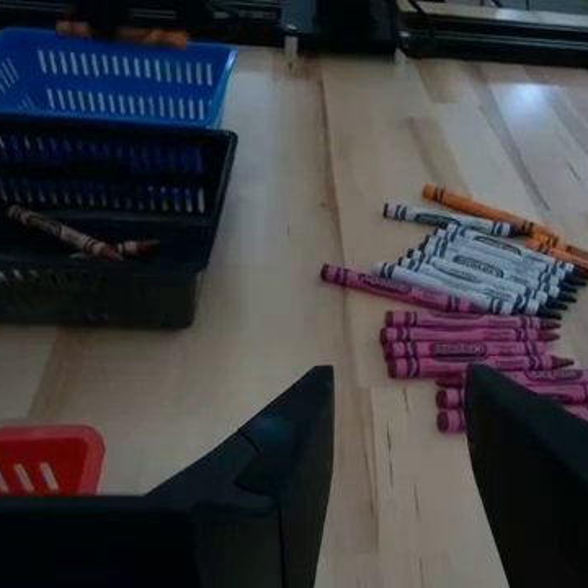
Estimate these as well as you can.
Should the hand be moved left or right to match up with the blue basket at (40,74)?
left
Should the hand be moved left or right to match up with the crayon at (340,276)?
left
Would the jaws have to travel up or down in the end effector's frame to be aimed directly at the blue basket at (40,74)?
up
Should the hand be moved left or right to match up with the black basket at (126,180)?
left
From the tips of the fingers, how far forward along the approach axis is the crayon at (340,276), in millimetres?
about 173 mm
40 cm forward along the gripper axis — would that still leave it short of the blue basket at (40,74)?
no
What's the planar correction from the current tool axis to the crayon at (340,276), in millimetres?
15 mm to the left / 34 mm down
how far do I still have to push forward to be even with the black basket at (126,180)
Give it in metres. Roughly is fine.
about 0.20 m
